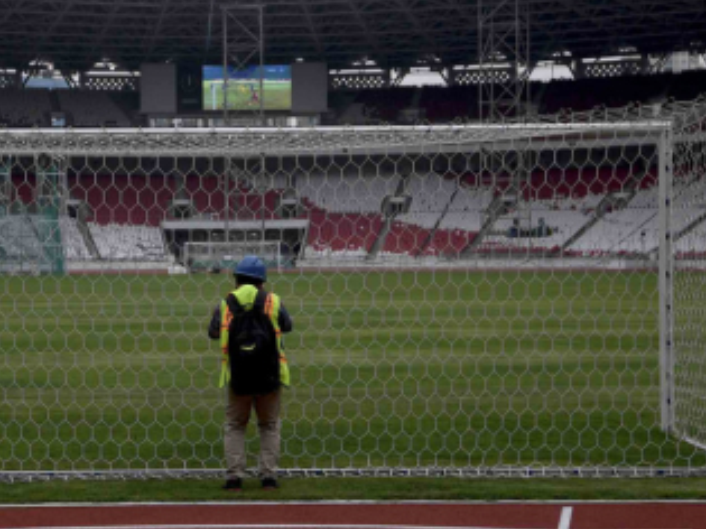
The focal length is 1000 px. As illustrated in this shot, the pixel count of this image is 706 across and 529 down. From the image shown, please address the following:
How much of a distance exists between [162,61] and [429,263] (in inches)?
1513

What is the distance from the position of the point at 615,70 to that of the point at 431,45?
36.9 feet

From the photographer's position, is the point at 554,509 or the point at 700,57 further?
the point at 700,57

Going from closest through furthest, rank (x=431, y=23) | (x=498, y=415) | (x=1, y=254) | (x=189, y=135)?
(x=189, y=135)
(x=498, y=415)
(x=1, y=254)
(x=431, y=23)

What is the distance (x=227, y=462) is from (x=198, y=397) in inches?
142

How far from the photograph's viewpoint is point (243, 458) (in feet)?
22.6

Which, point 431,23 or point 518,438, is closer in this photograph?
point 518,438

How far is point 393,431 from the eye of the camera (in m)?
8.96

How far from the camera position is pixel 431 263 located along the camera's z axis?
16.6m

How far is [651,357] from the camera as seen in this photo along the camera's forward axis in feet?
43.3

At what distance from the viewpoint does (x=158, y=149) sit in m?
8.23

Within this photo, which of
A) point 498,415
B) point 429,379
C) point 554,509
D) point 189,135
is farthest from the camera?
point 429,379

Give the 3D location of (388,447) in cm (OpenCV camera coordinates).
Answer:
(28, 151, 834)

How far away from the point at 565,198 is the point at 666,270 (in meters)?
31.2

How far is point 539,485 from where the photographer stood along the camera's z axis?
7.17 m

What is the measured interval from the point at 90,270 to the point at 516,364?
9162mm

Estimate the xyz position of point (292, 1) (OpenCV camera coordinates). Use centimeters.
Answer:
(-253, -1084, 4113)

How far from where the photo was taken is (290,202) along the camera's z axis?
2002cm

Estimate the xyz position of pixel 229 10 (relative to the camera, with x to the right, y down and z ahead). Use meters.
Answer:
(-5.28, -10.86, 42.31)

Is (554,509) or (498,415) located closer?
(554,509)

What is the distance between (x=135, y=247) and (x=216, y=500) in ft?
38.9

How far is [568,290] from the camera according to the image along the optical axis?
21767mm

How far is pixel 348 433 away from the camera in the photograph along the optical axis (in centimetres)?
882
